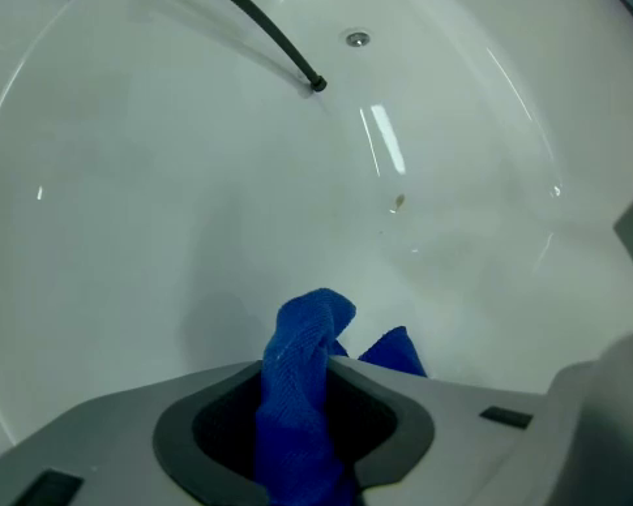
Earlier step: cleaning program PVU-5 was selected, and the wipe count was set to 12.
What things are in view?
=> A blue cloth, a grey and black gripper, a glossy white basin, a black hose or cable, a small round metal fitting and a small brownish spot.
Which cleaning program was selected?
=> PVU-5
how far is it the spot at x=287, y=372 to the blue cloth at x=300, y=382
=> Roughly 0.7 centimetres
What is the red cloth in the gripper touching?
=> The cloth is blue, not red.
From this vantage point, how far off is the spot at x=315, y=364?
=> Roughly 8.0 centimetres
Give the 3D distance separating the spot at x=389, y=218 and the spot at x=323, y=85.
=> Roughly 24.3 centimetres
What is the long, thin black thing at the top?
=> It looks like a black hose or cable with a dark tip.
